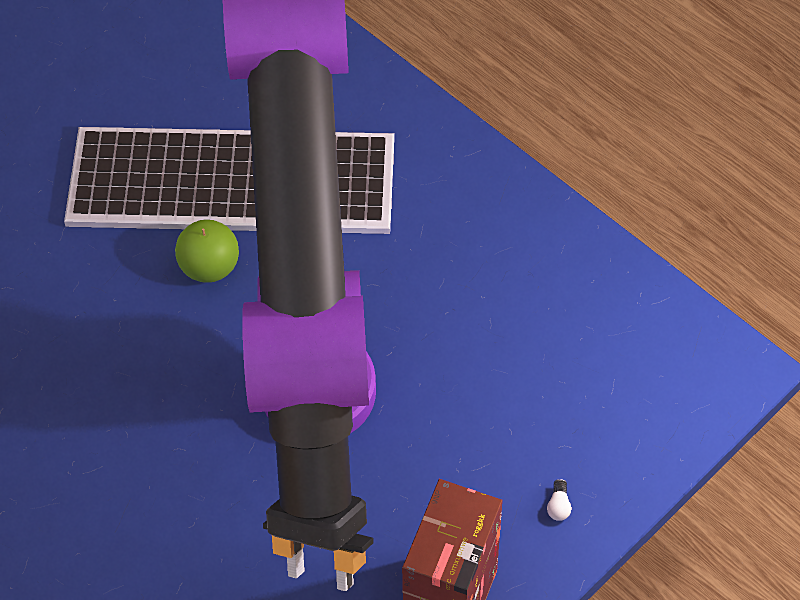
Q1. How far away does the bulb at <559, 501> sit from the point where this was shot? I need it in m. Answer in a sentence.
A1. I'd say 1.90 m.

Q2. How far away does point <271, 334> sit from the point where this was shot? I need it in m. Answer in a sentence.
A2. I'd say 1.54 m.

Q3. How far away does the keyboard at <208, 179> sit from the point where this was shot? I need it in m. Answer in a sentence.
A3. I'd say 2.12 m.

